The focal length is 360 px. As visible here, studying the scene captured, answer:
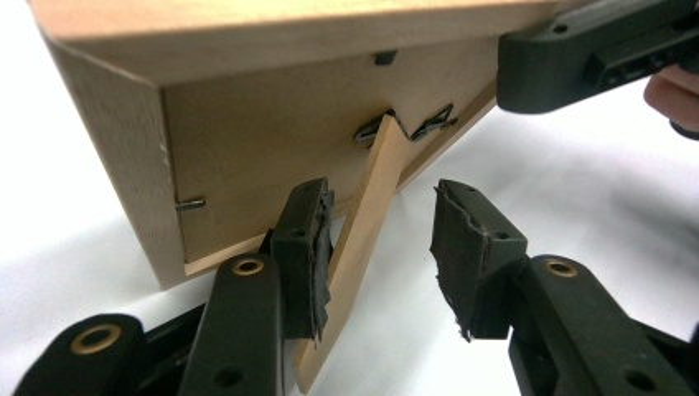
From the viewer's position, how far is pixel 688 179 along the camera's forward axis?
270mm

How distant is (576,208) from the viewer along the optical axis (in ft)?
0.71

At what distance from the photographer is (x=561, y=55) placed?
77 millimetres

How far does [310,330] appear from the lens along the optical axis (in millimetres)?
76

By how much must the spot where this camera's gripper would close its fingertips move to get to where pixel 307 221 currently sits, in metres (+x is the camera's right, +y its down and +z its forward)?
(-0.018, -0.003, -0.038)

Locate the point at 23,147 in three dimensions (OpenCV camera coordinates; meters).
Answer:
(-0.143, -0.022, 0.156)

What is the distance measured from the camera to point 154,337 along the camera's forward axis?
62 mm

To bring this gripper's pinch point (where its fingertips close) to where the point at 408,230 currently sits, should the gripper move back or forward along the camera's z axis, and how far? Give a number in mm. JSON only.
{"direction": "forward", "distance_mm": 64}

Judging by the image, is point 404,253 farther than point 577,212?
No

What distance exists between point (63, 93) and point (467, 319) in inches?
8.43

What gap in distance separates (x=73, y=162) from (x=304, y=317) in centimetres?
14.6

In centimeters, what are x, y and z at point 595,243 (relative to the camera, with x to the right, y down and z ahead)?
(14.1, 2.6, 20.3)

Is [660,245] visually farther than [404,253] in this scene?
Yes

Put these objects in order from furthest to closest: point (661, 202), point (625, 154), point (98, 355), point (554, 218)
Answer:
point (625, 154), point (661, 202), point (554, 218), point (98, 355)

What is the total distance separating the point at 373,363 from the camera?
0.14 m

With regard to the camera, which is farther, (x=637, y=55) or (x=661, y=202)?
(x=661, y=202)

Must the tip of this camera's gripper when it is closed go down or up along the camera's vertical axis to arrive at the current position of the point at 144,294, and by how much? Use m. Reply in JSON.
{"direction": "down", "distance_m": 0.028}

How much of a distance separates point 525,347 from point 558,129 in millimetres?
248

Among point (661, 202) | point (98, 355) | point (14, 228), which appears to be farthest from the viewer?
point (661, 202)

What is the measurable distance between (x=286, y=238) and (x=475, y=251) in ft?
0.13

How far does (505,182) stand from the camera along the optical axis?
217 millimetres

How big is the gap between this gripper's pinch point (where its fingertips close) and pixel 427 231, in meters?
0.07

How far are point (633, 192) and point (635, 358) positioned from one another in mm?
251

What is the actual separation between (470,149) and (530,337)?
176mm

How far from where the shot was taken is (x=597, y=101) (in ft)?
1.03

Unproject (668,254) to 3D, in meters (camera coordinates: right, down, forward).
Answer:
(0.190, 0.034, 0.212)

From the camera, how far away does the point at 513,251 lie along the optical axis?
70 mm
